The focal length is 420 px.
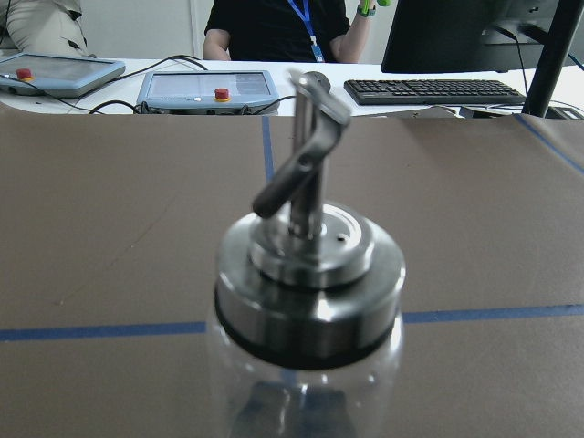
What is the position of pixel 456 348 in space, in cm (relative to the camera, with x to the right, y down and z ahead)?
(11.6, 9.2, 29.8)

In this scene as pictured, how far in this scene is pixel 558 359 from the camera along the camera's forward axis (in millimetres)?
295

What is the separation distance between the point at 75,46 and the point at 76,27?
10.2 cm

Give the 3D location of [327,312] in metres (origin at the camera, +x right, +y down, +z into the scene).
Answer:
(0.012, 0.033, 0.146)

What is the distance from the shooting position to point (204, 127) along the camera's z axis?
591 millimetres

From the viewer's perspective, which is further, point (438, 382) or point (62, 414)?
point (438, 382)

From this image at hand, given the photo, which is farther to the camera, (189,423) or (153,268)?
(153,268)

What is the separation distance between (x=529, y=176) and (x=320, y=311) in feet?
1.568

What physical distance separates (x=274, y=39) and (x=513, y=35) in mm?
955

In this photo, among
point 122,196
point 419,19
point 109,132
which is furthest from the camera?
point 419,19

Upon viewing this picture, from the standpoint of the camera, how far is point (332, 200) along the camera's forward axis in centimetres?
45.1

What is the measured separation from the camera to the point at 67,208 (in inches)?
16.18

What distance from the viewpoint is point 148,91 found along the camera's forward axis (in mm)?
911

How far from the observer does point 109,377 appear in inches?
10.40

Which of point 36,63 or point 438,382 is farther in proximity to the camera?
point 36,63

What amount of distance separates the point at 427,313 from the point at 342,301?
0.658 feet

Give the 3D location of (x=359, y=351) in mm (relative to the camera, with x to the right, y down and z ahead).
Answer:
(25, 50, 158)

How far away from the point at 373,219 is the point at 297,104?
29.7 centimetres

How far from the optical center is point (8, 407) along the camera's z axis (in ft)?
0.800

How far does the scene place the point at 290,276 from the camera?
0.482 feet

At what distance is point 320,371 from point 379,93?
0.946 meters

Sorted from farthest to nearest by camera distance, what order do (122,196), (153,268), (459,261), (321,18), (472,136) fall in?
(321,18), (472,136), (122,196), (459,261), (153,268)

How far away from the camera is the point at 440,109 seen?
2.655 feet
